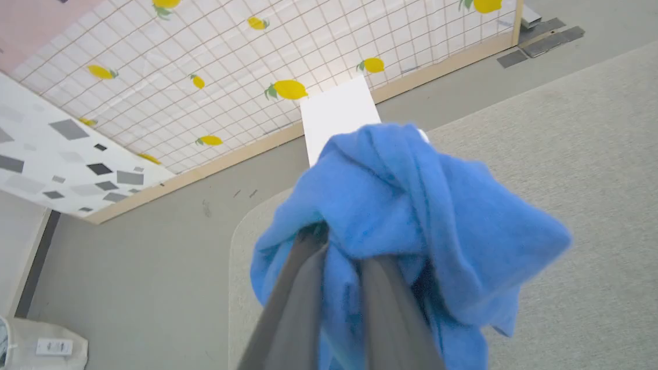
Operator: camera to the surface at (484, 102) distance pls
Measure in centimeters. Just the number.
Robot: 82.2
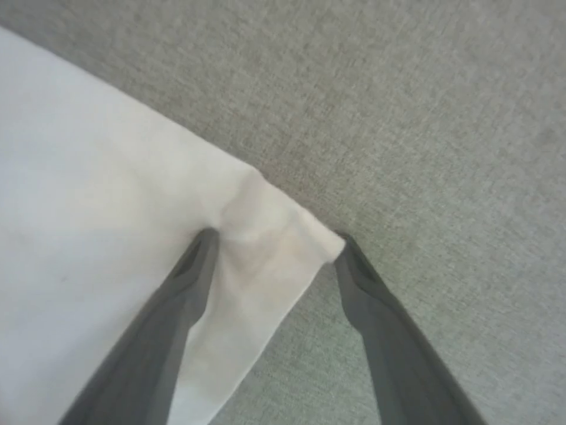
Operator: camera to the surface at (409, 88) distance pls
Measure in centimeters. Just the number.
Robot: 8.3
